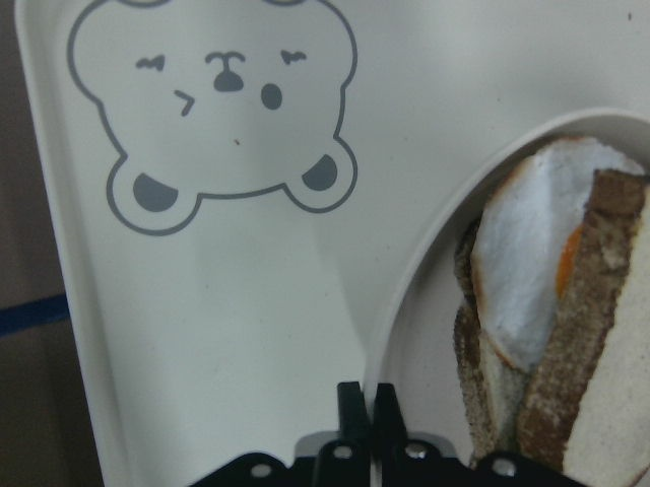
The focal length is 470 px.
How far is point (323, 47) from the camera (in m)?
0.20
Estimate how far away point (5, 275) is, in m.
0.17
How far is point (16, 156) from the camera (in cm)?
17.3
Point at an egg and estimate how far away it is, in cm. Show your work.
Position in the image: (533, 212)
Edges: (484, 332), (592, 138)
Span in the image = √((592 − 484)² + (332 − 138)²) = 222 px
Physical span ≈ 9.8 cm
Distance from the camera = focal length × physical span / span in the image = 470 × 9.8 / 222 = 20.7 cm
